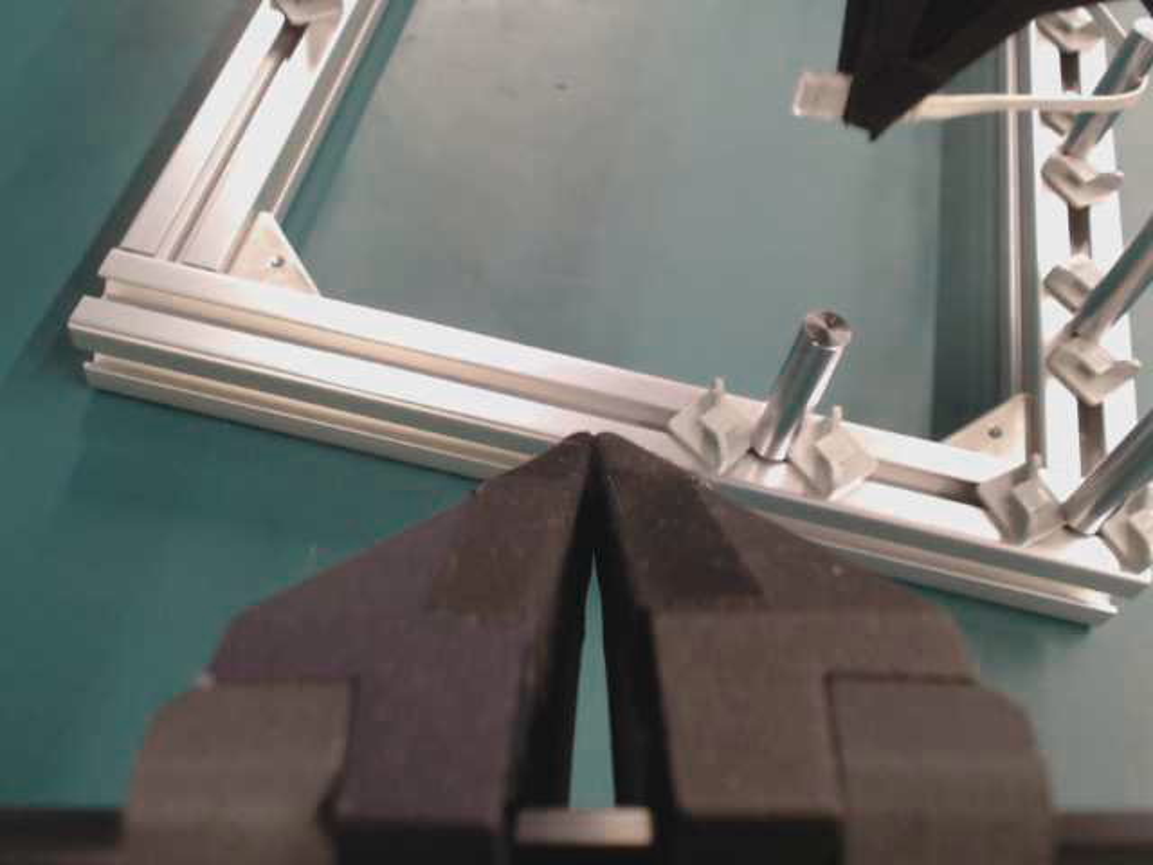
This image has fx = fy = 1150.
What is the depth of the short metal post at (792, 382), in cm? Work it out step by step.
Physical span: about 1.2 cm
Opposite edges: (778, 375), (820, 396)
Apparent span = sqrt((820 - 778)^2 + (396 - 375)^2) = 47 px
Distance from the camera = focal length * physical span / apparent span = 1150 * 1.2 / 47 = 29.4 cm
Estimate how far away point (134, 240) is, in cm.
33.7
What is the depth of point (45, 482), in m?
0.32
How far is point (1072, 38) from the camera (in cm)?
43.9
